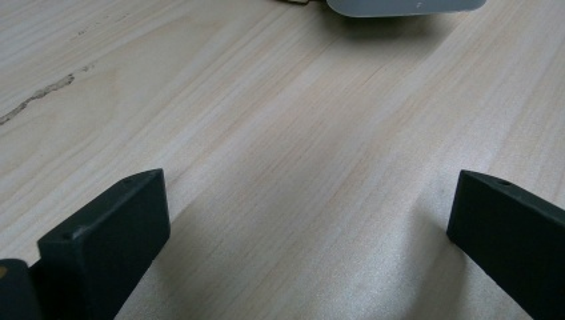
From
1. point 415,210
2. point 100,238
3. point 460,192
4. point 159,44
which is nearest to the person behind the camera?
point 100,238

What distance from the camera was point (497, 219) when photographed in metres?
0.069

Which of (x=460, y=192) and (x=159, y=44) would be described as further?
(x=159, y=44)

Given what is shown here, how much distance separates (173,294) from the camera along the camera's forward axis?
3.57 inches

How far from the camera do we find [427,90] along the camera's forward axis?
0.415 feet

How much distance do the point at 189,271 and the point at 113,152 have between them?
0.056 meters

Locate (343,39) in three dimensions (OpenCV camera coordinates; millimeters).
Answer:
(29, -59, 140)

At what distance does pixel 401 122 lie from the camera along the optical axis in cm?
11.9

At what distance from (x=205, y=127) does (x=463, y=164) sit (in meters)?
0.102

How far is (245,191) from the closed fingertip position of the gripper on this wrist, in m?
0.025

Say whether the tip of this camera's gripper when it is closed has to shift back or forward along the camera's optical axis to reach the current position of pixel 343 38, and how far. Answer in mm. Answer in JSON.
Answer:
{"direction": "forward", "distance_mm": 27}

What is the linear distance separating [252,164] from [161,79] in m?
0.060

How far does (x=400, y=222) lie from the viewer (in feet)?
0.330

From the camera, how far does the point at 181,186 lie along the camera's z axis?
0.350 feet

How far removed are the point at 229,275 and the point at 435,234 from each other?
0.232 feet

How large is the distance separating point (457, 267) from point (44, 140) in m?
0.160

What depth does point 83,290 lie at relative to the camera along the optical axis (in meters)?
0.056

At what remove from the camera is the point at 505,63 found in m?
0.134

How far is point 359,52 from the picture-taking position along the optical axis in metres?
0.136

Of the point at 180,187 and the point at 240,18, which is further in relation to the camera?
the point at 240,18

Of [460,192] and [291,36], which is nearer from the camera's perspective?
[460,192]

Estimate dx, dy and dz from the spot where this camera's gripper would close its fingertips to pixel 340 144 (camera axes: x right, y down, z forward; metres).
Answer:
(0.013, -0.014, 0.001)

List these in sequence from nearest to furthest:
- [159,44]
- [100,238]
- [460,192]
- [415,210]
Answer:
1. [100,238]
2. [460,192]
3. [415,210]
4. [159,44]

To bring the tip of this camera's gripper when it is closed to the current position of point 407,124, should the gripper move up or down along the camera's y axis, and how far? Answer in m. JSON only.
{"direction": "up", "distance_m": 0.022}

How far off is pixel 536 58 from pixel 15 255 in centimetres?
22.6

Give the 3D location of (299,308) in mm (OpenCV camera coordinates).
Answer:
(5, 46, 89)

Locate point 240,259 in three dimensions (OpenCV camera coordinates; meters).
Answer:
(-0.014, 0.033, 0.095)
